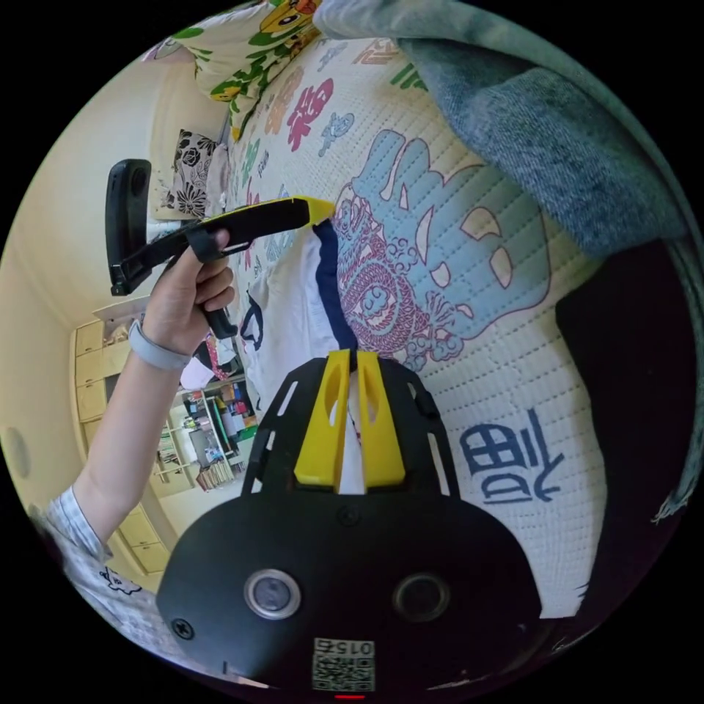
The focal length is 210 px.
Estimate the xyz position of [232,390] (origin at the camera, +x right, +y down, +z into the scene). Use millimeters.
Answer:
(-1468, 389, 2239)

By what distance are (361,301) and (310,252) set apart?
9.1 cm

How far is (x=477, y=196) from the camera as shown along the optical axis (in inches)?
2.92

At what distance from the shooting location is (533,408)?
0.078 meters

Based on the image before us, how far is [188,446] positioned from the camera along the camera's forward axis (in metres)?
2.164

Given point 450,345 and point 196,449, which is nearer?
point 450,345

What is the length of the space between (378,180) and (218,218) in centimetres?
12.2

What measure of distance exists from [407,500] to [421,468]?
15 mm

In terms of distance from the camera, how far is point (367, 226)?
133 mm

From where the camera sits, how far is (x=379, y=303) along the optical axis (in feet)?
0.469

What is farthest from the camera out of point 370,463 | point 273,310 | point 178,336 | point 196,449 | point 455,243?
point 196,449

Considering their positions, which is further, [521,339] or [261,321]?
[261,321]

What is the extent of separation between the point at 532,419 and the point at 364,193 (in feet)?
0.591

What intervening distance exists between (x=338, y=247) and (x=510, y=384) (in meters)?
0.161

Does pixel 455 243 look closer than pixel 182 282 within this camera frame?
Yes

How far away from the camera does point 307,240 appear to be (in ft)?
0.640

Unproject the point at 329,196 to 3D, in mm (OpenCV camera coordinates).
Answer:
(-22, -146, 154)

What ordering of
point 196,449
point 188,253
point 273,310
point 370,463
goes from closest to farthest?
point 370,463 → point 188,253 → point 273,310 → point 196,449

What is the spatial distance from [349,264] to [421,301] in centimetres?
7.2

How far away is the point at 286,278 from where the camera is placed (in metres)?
0.251

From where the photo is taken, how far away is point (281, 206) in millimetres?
136

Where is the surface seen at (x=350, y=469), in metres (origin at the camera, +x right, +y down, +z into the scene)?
(-0.005, 0.140, 0.239)

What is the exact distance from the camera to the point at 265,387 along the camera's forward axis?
48.8 cm
